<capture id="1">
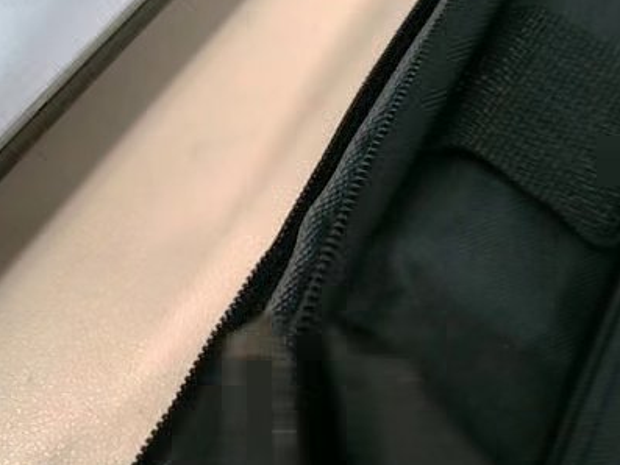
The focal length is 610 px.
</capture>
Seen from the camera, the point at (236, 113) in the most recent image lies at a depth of 13.5 cm.
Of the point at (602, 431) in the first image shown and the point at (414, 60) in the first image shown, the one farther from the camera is the point at (414, 60) in the first image shown.
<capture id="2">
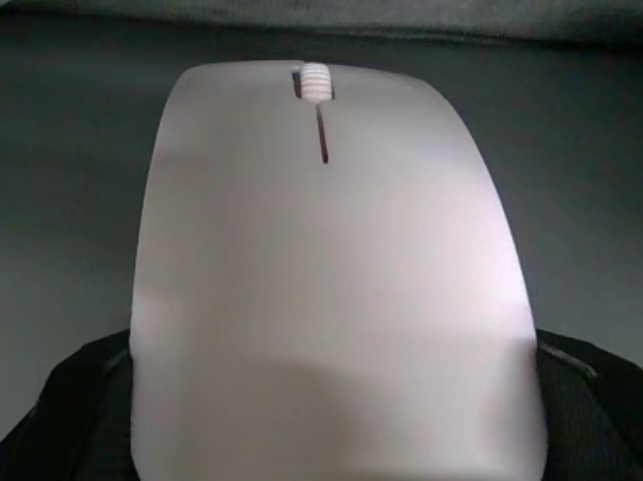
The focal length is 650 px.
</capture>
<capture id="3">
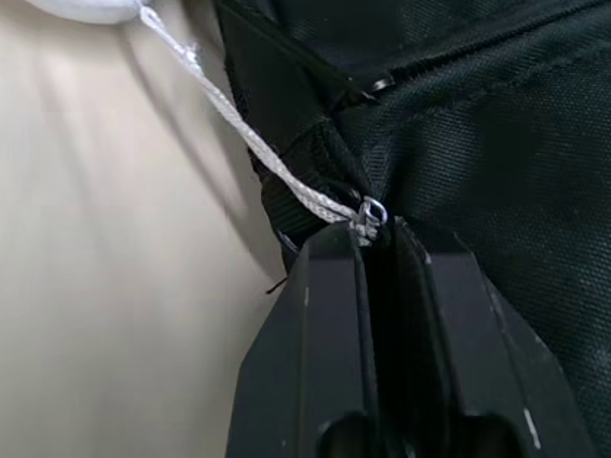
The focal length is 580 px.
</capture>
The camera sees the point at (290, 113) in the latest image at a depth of 10.9 cm.
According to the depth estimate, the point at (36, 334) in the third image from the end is 10.9 cm from the camera.
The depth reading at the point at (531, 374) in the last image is 6.5 cm.
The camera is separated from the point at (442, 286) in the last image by 7.2 cm.
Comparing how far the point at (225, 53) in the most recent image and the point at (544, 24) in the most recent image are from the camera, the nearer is the point at (544, 24) in the most recent image.
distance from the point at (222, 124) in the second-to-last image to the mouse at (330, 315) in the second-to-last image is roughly 4.5 cm
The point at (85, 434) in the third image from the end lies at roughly 10.5 cm from the camera.
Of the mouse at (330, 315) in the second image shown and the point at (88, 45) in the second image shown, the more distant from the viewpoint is the point at (88, 45) in the second image shown.
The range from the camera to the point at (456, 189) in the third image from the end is 11.9 cm.
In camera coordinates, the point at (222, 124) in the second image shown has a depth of 11.4 cm.
